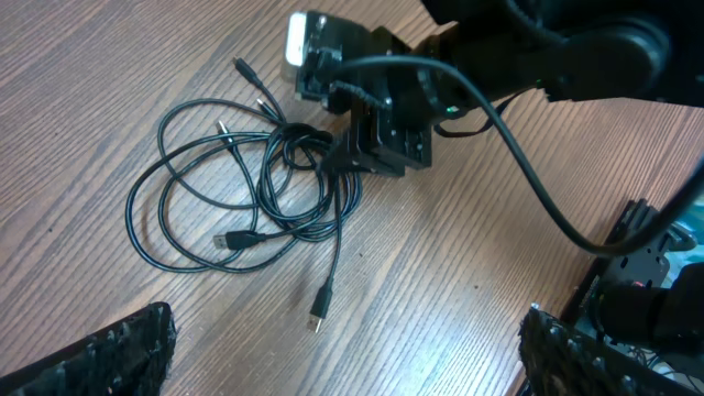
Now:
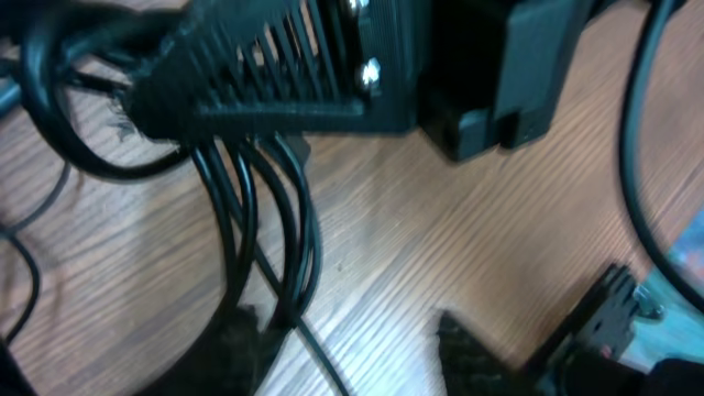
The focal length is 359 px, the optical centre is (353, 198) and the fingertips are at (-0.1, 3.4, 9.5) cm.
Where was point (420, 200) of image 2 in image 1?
[419, 183]
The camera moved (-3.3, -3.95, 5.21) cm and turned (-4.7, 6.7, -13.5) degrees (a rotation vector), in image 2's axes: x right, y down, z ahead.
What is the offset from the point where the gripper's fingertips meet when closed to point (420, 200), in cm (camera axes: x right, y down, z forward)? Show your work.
Match in image 1: (419, 183)
Lens distortion: small
With the camera's turn undone = (419, 183) rotated by (4.7, -6.7, 13.5) degrees = (382, 165)
Parallax in x = 382 - 420 = -38 px
Pixels from centre = 382 - 353 = 29 px
Depth = (focal length * move right - pixels from centre * move ahead) / parallax = (359 * (-3.3) - 29 * 5.21) / (-38) = (-1184.7 - 151.09) / (-38) = -1335.79 / (-38) = 35.2 cm
Right of the camera = (x - centre x) * depth / focal length = (420 - 353) * 35.2 / 359 = 6.6 cm
Down from the camera = (y - centre y) * depth / focal length = (200 - 198) * 35.2 / 359 = 0.2 cm
Offset = (right, down, depth) - fingertips = (6.6, 0.2, 35.2) - (-0.1, 3.4, 9.5) = (6.7, -3.2, 25.7) cm
Would the fingertips close on that exact spot? no
